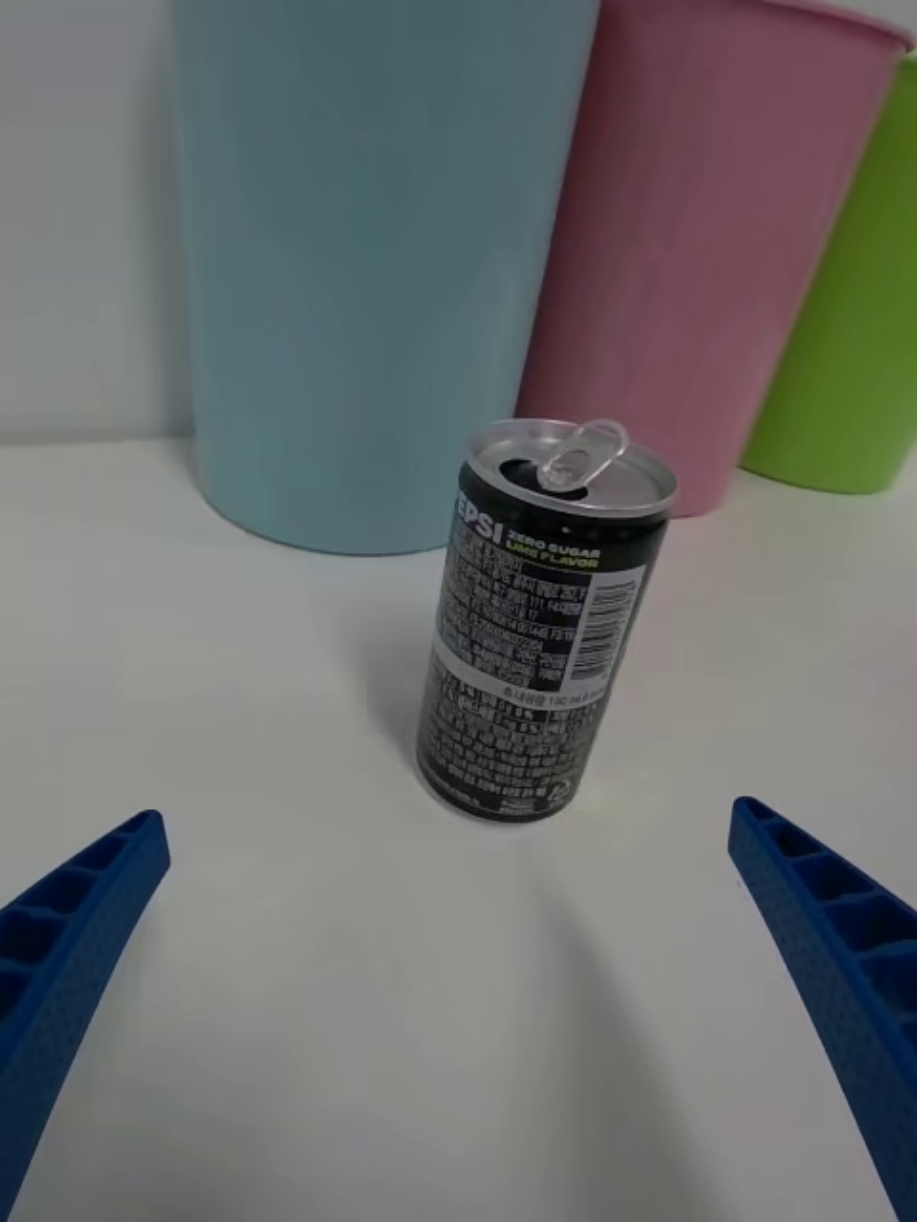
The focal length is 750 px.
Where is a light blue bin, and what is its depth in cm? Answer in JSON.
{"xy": [367, 239], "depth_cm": 26.1}
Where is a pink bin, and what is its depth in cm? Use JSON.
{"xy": [702, 184], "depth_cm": 31.7}
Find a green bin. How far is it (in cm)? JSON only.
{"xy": [845, 396], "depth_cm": 44.9}
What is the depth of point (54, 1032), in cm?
10.5
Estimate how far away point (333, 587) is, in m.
0.314
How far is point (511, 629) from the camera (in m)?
0.181
